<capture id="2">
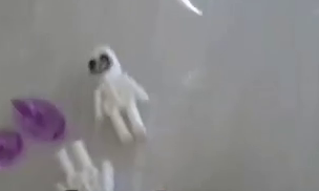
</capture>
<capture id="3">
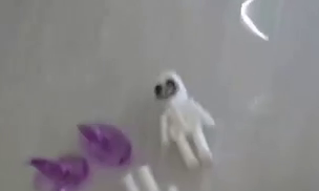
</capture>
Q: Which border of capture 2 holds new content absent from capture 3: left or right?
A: Right.
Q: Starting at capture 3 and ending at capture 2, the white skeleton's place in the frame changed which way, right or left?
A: Left.
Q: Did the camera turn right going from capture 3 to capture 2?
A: Yes.
